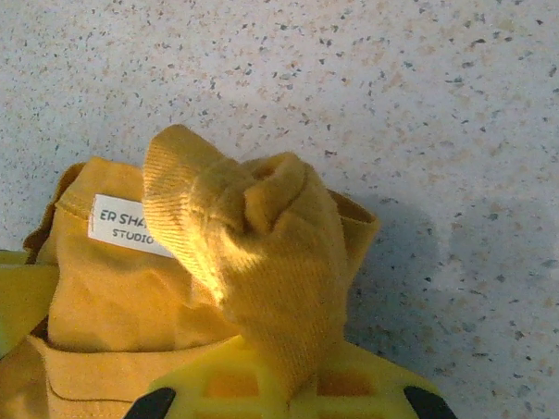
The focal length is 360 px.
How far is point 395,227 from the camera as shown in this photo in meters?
0.129

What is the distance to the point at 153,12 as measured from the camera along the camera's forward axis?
0.660 feet

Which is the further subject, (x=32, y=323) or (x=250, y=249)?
(x=32, y=323)

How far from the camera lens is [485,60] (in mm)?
118

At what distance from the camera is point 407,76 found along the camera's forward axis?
130 mm

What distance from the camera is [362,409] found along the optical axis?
5.8cm

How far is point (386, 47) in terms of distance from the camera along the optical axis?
135 millimetres

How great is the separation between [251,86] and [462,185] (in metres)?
0.099

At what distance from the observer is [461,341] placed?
0.116 meters

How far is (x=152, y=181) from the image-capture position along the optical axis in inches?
3.10

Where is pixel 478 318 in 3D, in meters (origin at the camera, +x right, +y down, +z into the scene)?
(0.064, 0.035, 0.114)

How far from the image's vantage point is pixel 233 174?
0.239 ft

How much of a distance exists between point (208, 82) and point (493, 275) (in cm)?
14.7

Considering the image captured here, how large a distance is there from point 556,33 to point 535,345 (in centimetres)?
9.5

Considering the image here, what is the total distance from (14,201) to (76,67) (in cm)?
10.9

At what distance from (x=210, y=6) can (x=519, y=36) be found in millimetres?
137

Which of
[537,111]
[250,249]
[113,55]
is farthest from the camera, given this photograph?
[113,55]

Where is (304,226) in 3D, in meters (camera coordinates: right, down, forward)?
(0.005, 0.003, 0.068)

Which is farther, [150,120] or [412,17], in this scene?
[150,120]

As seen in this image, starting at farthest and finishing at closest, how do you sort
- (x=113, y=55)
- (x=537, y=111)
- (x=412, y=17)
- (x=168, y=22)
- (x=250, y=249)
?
(x=113, y=55) → (x=168, y=22) → (x=412, y=17) → (x=537, y=111) → (x=250, y=249)

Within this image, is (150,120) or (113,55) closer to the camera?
(150,120)

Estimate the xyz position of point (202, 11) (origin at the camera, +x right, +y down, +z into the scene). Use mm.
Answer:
(-39, -100, 183)
